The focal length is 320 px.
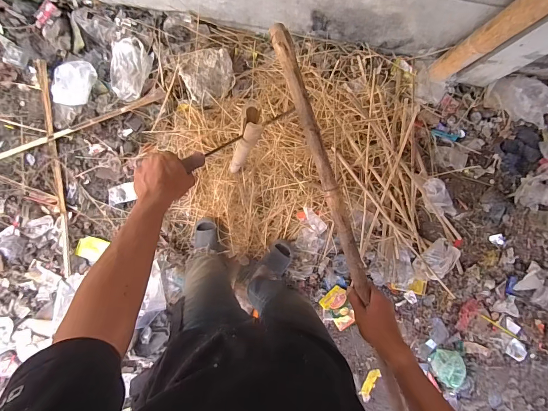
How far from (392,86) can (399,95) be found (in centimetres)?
4.9

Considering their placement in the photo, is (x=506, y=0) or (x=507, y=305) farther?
(x=507, y=305)

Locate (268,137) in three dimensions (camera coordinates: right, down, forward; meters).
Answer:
(-0.020, -0.297, 1.393)

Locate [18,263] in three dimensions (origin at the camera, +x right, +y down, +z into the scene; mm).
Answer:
(-1062, 242, 1405)

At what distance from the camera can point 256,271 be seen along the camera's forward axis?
1450 millimetres

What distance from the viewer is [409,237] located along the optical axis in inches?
56.27

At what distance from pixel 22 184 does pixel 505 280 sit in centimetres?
219.1

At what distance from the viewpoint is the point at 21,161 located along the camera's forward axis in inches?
54.75

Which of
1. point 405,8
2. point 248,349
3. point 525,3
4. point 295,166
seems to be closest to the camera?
point 248,349

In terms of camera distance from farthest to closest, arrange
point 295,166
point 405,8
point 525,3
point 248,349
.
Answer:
point 295,166 → point 405,8 → point 525,3 → point 248,349

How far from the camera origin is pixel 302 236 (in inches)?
57.45

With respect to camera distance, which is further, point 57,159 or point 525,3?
point 57,159

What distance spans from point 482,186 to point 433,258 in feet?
1.358

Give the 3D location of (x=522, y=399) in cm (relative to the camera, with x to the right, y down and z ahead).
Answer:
(118.6, 92.5, 142.8)

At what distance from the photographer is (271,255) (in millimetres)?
1457

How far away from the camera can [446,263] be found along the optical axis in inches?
55.14

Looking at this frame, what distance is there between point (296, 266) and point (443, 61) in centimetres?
111.8

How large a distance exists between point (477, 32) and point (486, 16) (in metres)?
0.054

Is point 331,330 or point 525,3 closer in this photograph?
point 525,3

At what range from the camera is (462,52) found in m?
1.209

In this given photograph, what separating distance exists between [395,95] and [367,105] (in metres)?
0.142

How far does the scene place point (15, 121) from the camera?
1.387m

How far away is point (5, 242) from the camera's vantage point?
140.4 cm
